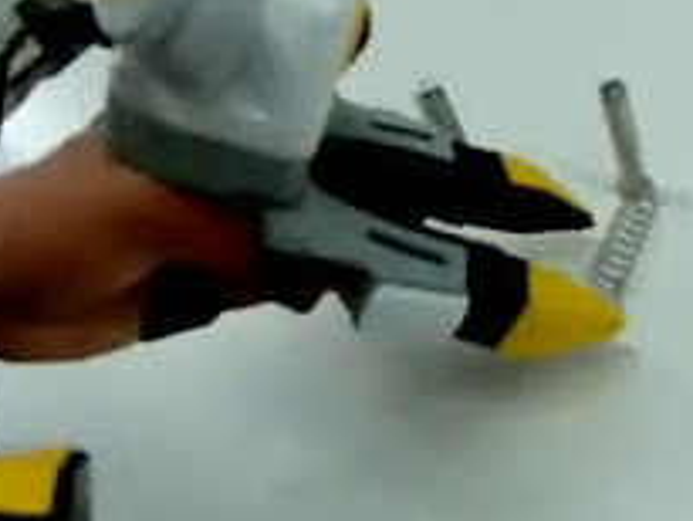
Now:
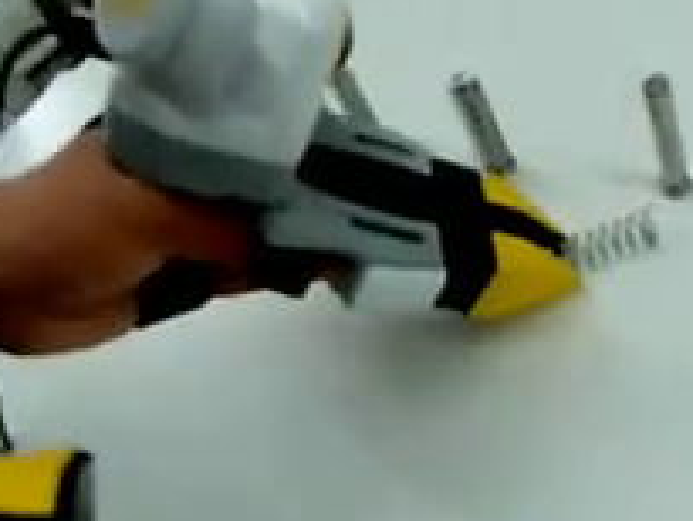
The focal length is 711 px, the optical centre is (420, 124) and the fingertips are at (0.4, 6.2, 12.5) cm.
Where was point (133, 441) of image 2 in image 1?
[129, 444]
